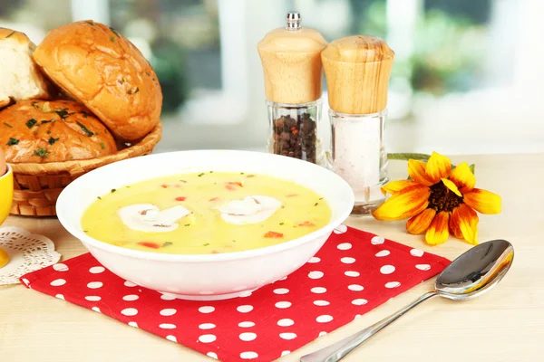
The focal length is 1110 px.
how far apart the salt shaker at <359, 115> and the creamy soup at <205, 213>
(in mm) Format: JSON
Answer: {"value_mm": 144}
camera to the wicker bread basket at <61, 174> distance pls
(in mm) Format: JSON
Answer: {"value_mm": 801}
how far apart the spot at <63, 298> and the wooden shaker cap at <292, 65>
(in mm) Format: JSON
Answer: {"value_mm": 249}
